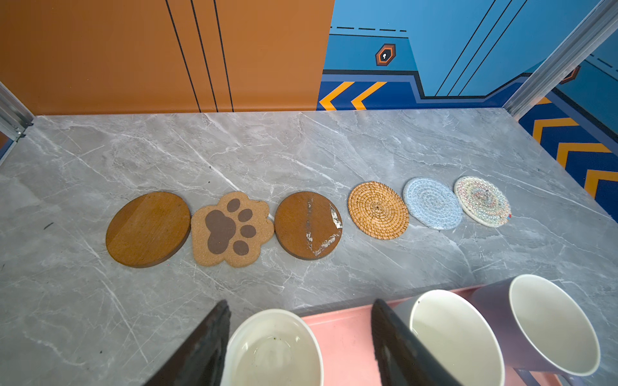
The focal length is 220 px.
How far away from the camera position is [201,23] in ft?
1.223

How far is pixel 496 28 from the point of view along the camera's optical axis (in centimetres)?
46.5

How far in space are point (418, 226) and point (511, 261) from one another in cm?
15.5

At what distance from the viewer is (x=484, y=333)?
0.669ft

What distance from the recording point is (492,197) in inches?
16.56

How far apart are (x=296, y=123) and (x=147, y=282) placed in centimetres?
37.5

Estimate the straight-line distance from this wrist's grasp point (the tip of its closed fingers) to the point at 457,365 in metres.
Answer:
0.239

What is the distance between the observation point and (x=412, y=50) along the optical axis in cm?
47.1

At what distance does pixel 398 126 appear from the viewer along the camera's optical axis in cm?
52.0

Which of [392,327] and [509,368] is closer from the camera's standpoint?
[392,327]

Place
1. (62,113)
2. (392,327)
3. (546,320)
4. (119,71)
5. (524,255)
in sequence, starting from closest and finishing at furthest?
(392,327), (546,320), (524,255), (119,71), (62,113)

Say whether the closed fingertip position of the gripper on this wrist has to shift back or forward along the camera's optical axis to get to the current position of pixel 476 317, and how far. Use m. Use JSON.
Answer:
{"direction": "forward", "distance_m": 0.115}

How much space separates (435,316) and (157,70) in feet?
1.895

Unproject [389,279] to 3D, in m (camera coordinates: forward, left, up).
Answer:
(0.324, -0.133, -0.125)

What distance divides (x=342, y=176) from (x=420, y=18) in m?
0.331

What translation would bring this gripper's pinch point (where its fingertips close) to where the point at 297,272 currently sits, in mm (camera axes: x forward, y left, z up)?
(221, 5, -62)

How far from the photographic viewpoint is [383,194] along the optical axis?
399mm

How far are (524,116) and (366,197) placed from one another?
608 mm

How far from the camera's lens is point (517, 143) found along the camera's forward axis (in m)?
0.531

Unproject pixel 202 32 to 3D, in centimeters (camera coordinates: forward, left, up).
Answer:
(38.3, 17.3, 26.0)

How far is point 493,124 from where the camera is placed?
566 mm

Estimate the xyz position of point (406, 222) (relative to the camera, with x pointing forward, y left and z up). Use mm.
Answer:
(373, -181, -53)

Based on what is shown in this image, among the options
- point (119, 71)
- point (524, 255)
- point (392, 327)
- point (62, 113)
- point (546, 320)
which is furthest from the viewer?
point (62, 113)

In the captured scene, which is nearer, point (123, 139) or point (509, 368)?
point (509, 368)

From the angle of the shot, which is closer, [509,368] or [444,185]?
[509,368]

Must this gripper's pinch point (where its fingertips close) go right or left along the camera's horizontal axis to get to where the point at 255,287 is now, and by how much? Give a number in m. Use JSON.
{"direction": "left", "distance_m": 0.062}

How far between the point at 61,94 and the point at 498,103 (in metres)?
1.077
